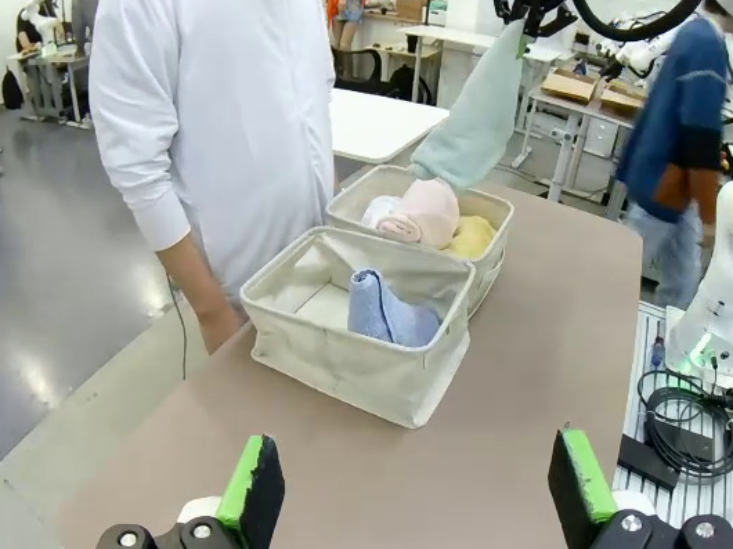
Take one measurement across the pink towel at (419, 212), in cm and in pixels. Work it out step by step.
True size ≈ 10.2 cm
Opposite edges: (402, 198), (451, 238)
Size in pixels = √((451 − 402)² + (238 − 198)²) = 63 px
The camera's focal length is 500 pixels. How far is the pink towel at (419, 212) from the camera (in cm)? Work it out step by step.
Depth = focal length × true size / size in pixels = 500 × 10.2 / 63 = 81.0 cm
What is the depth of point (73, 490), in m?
1.334
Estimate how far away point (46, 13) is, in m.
3.526
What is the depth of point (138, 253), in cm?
238.1
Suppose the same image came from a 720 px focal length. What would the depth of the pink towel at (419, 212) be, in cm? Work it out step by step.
Depth = focal length × true size / size in pixels = 720 × 10.2 / 63 = 116.6 cm
